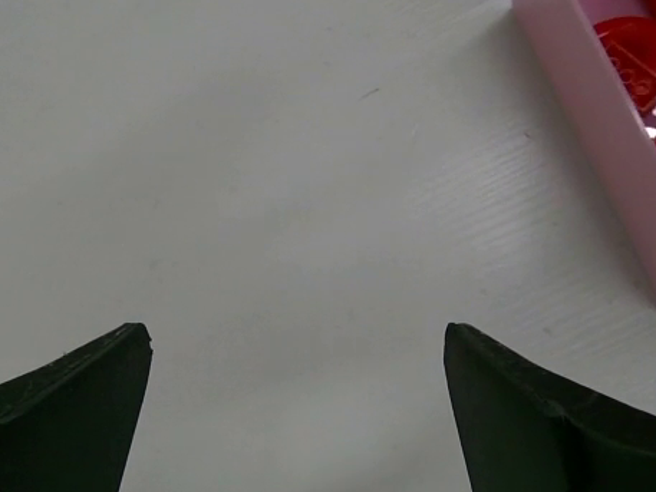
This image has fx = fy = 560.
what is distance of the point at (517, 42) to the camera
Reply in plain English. Seen from the camera, the point at (517, 42) lies at a depth of 282 mm.
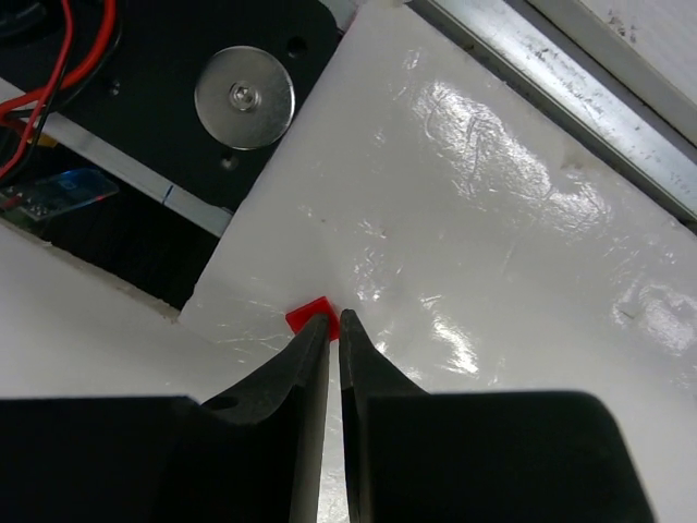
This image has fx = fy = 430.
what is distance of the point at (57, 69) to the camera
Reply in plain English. Seen from the camera, the point at (57, 69) lies at a depth of 121 mm.
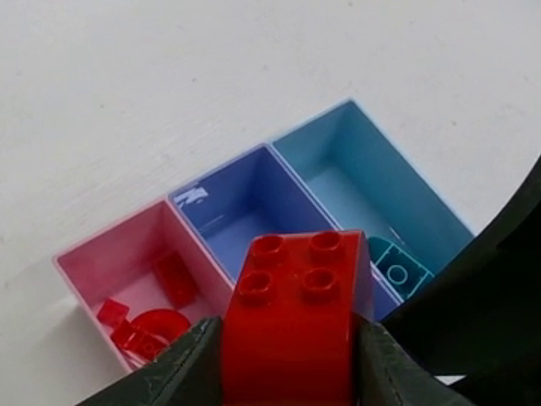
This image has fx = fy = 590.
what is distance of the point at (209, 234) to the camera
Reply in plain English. Seen from the camera, the point at (209, 234) lies at a depth of 419 mm.
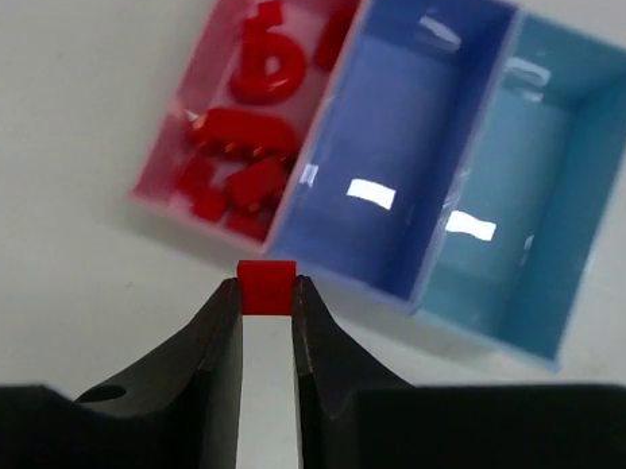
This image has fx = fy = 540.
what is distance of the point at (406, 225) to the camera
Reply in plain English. Seen from the camera, the point at (406, 225) lies at a depth of 328 mm.
